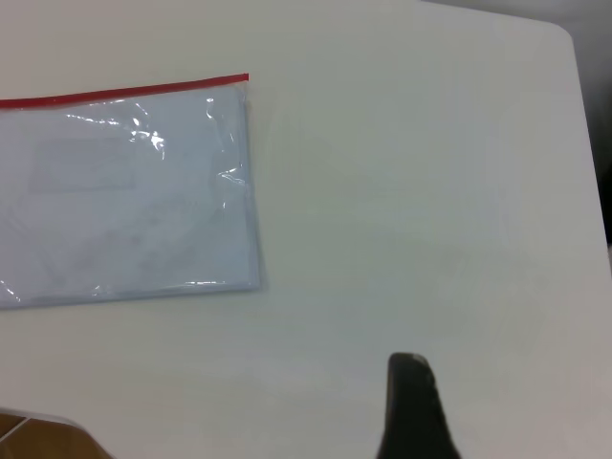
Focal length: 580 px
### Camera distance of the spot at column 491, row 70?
Depth: 664 mm.

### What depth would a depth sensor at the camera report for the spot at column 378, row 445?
Approximately 451 mm.

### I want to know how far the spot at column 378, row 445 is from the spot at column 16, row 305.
Roughly 311 mm in a straight line.

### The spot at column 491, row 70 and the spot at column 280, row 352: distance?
410 mm or so.

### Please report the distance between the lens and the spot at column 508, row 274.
Roughly 535 mm.

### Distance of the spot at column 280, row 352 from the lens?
Maybe 479 mm.

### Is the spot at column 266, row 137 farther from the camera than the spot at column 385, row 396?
Yes

